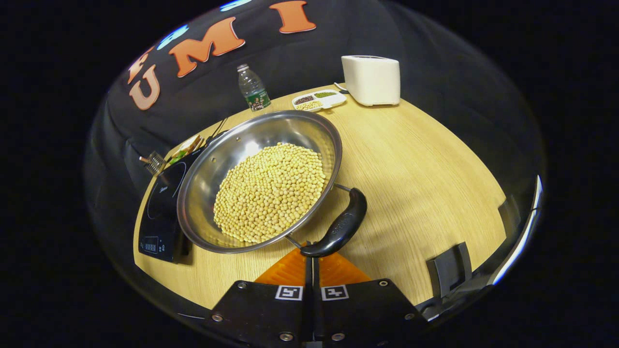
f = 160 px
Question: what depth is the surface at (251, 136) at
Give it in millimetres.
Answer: 268 millimetres

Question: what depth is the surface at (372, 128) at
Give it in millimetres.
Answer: 273 millimetres

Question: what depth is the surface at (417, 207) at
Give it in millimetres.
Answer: 155 millimetres

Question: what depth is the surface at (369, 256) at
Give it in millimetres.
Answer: 135 millimetres

